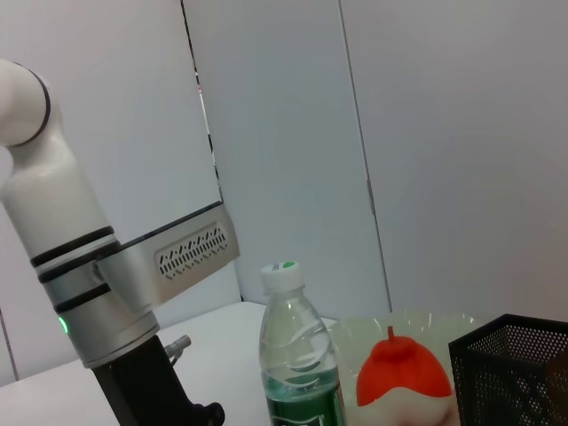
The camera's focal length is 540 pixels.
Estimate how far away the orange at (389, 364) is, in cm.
49.1
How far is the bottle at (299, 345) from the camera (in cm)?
41.4
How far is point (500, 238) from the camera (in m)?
0.567
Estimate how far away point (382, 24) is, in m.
0.624
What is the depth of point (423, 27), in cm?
58.1
